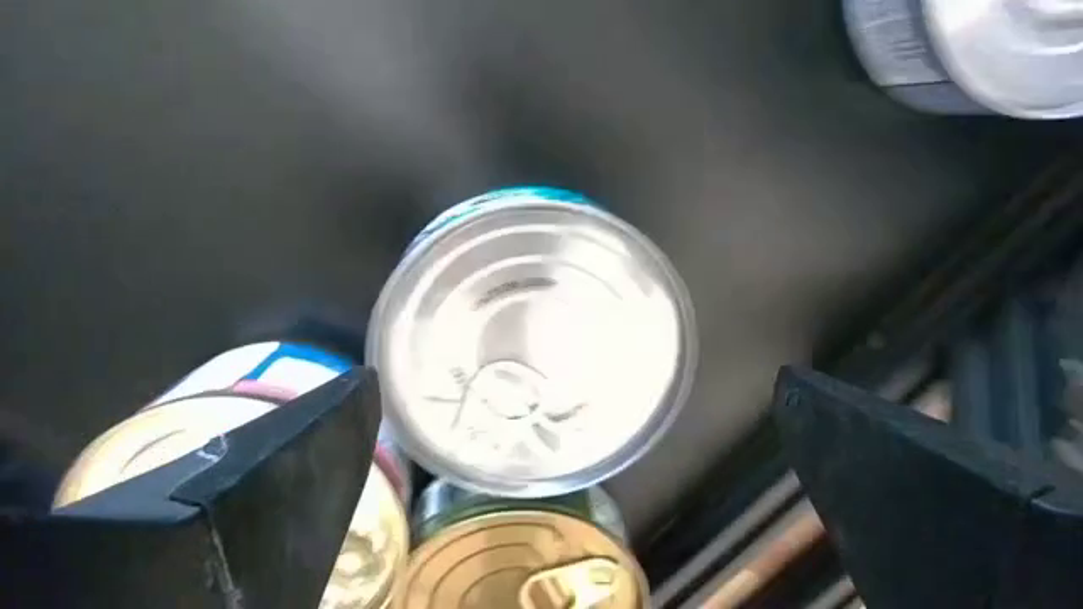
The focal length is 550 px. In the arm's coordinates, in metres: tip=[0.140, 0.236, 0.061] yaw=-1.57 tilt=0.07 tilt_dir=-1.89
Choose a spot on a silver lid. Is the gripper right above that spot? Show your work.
Silver lid: pixel (1006, 41)
Going straight down, the gripper lands at: (559, 280)
Error right in the image ≈ 0.107 m
Error up in the image ≈ 0.068 m
Image right, in the arm's axes = (cos(yaw), sin(yaw)) = (cos(-1.57), sin(-1.57)) = (0.001, -1.000)
Image up, in the arm's axes = (-sin(yaw), cos(yaw)) = (1.000, 0.001)
Move = error right * image right + error up * image up = 0.107 * (0.001, -1.000) + 0.068 * (1.000, 0.001) = (0.068, -0.107) m
New position = tip + move = (0.140, 0.236) + (0.068, -0.107) = (0.208, 0.129) m
Length of the move = sqrt(0.068^2 + (-0.107)^2) = 0.127 m
Lined up (within 0.02 m)? 0.127 >= 0.02, so no
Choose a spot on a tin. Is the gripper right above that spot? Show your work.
Tin: pixel (965, 58)
Going straight down, the gripper lands at: (559, 280)
Error right in the image ≈ 0.097 m
Error up in the image ≈ 0.064 m
Image right, in the arm's axes = (cos(yaw), sin(yaw)) = (cos(-1.57), sin(-1.57)) = (0.001, -1.000)
Image up, in the arm's axes = (-sin(yaw), cos(yaw)) = (1.000, 0.001)
Move = error right * image right + error up * image up = 0.097 * (0.001, -1.000) + 0.064 * (1.000, 0.001) = (0.064, -0.097) m
New position = tip + move = (0.140, 0.236) + (0.064, -0.097) = (0.204, 0.139) m
Length of the move = sqrt(0.064^2 + (-0.097)^2) = 0.116 m
Lined up (within 0.02 m)? 0.116 >= 0.02, so no
